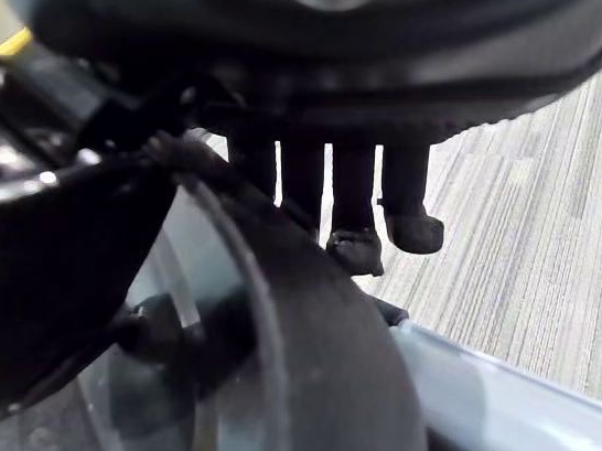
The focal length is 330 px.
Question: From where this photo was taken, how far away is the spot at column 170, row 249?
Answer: Roughly 0.100 meters.

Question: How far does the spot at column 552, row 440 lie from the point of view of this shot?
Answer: Roughly 0.066 meters.

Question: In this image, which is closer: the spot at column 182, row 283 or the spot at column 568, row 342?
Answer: The spot at column 182, row 283.

